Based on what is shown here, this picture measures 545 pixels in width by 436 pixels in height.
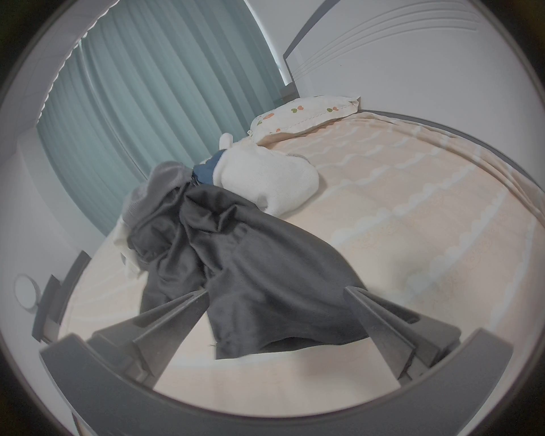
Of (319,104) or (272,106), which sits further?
(272,106)

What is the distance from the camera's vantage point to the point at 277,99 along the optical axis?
1145 millimetres

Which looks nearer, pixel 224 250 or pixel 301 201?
pixel 224 250

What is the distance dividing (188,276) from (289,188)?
0.545ft

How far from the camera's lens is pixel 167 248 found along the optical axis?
206 mm

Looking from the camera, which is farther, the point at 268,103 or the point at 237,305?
the point at 268,103

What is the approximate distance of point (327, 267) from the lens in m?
0.121

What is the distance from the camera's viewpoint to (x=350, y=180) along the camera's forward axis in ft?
0.683

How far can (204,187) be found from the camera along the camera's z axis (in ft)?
0.581

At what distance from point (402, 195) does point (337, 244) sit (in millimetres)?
113

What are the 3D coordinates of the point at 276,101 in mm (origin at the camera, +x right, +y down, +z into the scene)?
(39, -1101, 1157)

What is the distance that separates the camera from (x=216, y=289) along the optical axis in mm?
140

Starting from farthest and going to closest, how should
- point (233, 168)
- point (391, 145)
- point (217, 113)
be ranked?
point (217, 113) > point (391, 145) > point (233, 168)

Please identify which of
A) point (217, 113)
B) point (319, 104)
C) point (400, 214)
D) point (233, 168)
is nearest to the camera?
point (400, 214)

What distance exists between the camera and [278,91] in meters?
1.097

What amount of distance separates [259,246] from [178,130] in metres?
1.567

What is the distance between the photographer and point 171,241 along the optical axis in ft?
0.683

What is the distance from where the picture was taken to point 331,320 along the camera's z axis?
0.299ft

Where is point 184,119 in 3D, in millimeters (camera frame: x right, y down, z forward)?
(-814, -918, 1076)

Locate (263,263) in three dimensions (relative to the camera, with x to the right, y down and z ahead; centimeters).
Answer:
(-0.8, 4.4, 14.2)

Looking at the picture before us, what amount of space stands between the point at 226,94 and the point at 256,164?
1.385m

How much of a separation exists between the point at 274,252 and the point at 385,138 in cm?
36.2

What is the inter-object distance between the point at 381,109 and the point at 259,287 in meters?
0.557
